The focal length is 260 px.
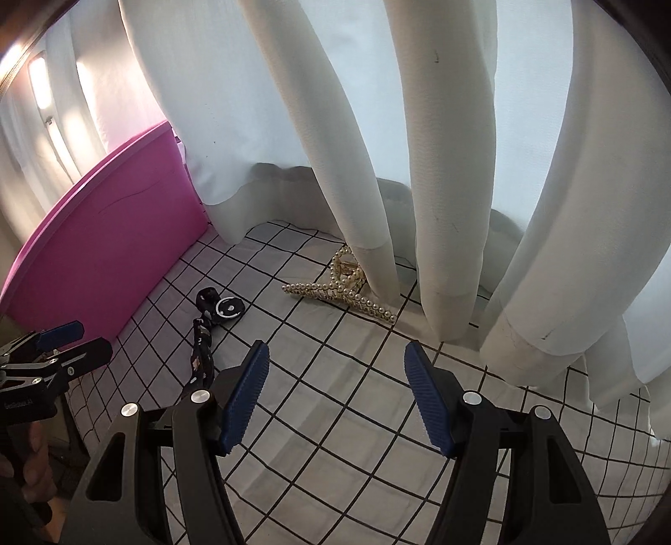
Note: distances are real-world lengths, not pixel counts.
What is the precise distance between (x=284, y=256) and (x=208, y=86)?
9.02 inches

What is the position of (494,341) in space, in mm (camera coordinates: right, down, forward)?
(118, 42, 165)

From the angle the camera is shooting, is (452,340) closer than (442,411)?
No

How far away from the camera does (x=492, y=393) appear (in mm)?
173

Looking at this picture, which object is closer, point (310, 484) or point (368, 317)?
point (310, 484)

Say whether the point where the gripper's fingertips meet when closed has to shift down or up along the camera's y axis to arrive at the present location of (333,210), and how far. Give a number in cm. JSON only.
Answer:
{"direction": "up", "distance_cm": 8.9}

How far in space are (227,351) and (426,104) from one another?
250mm

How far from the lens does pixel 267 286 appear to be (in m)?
0.275

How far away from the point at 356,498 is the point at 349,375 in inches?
4.10

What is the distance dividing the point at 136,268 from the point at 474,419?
1.213 ft

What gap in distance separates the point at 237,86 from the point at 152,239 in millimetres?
220

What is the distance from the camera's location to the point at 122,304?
10.04 inches

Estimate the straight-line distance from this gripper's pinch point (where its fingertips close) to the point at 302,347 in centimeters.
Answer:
10.3

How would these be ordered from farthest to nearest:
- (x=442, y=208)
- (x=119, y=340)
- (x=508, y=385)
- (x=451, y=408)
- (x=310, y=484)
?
(x=119, y=340)
(x=508, y=385)
(x=310, y=484)
(x=442, y=208)
(x=451, y=408)

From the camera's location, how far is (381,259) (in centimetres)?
19.7

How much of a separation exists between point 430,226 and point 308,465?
18.8cm

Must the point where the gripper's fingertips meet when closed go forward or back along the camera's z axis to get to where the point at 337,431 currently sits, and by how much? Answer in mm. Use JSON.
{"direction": "forward", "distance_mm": 48}

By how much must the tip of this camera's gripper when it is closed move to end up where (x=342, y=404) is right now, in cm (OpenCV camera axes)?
(0.3, 5.8, 6.1)

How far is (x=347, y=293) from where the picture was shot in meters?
0.221

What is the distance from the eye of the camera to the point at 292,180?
281 mm

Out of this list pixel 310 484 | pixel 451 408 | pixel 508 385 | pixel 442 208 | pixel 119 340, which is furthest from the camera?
pixel 119 340

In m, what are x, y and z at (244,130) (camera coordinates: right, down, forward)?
(-0.111, -0.185, 0.253)

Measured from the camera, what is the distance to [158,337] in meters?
0.253

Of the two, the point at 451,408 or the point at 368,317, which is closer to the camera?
the point at 451,408

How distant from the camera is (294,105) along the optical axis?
0.113 metres

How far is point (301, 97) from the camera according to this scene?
0.108 m

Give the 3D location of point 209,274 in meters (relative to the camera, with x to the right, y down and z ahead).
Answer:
(-0.163, -0.014, 0.302)
